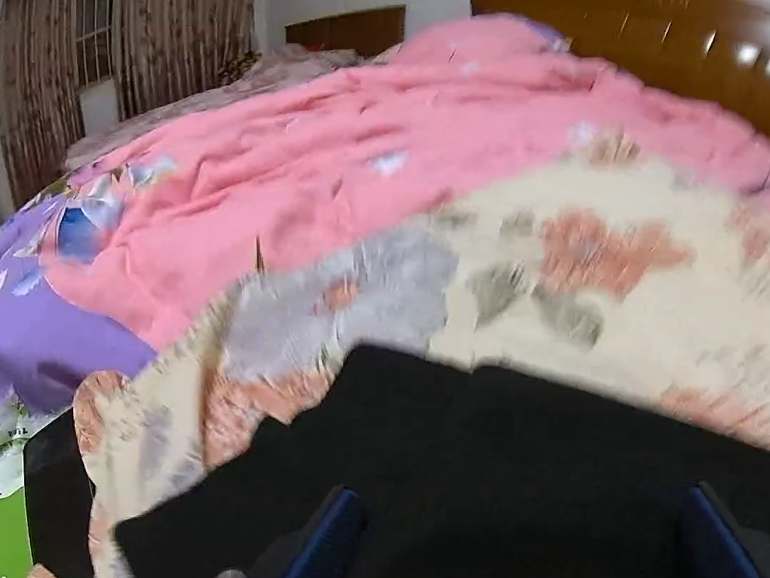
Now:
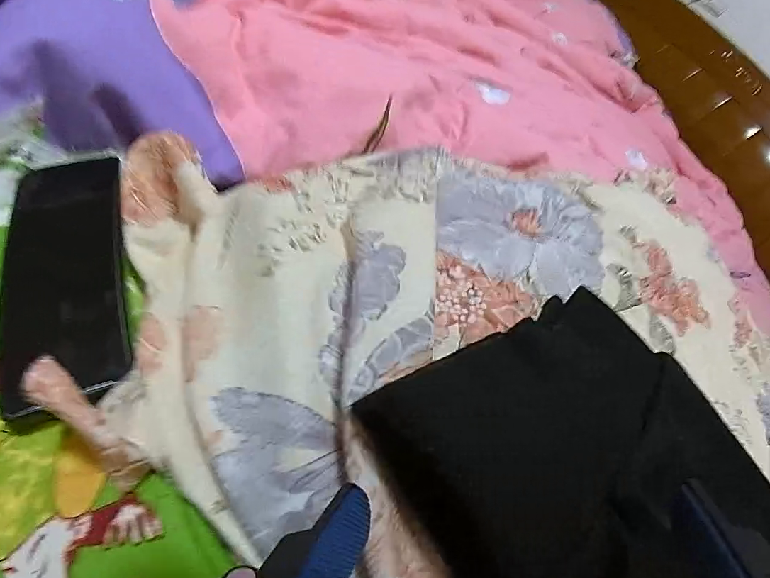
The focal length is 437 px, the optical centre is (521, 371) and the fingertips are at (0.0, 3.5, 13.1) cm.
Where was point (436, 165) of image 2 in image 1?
[233, 298]
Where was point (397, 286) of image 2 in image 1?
[166, 441]
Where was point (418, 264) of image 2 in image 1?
[181, 413]
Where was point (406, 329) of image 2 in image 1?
[174, 474]
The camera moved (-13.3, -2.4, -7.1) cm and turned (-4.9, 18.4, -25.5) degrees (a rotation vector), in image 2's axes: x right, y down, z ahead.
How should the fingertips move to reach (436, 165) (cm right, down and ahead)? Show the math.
Same point in image 1: (233, 298)
Lens distortion: too large to triangulate
Depth by eye ≈ 20.6 cm
Right of the camera ≈ -4.4 cm
Down from the camera ≈ -10.7 cm
Offset = (right, down, depth) - fingertips = (-4.4, -10.7, 20.6) - (0.0, 3.5, 13.1) = (-4.4, -14.2, 7.5) cm
If I closed now, would that point be between the fingertips? no
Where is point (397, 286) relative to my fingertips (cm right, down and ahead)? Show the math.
Same point in image 1: (166, 441)
Lens distortion: too large to triangulate
Depth by eye ≈ 15.3 cm
Right of the camera ≈ -4.5 cm
Down from the camera ≈ -3.1 cm
Offset = (right, down, depth) - fingertips = (-4.5, -3.1, 15.3) - (0.0, 3.5, 13.1) = (-4.5, -6.6, 2.2) cm
If I closed now, would that point be between the fingertips? no
